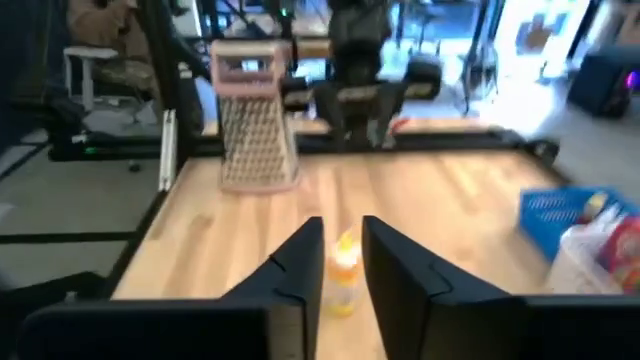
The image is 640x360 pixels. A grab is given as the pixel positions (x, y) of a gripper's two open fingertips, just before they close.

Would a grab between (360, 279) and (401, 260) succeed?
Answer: No

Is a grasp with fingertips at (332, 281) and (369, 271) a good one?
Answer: No

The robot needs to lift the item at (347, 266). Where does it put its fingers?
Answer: [[318, 259], [367, 264]]

